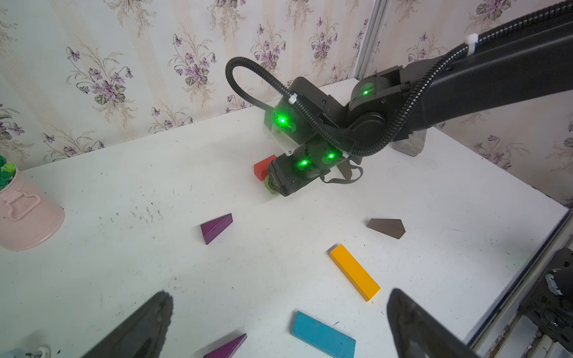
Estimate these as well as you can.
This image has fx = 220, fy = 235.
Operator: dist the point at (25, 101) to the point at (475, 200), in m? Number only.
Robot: 0.998
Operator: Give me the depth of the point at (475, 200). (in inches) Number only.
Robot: 20.8
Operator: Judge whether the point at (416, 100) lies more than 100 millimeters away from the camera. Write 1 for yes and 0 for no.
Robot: 1
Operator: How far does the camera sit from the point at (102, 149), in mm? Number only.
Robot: 527
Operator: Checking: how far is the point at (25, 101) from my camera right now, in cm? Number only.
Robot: 42.2
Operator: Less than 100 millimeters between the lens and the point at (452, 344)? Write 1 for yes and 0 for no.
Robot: 1
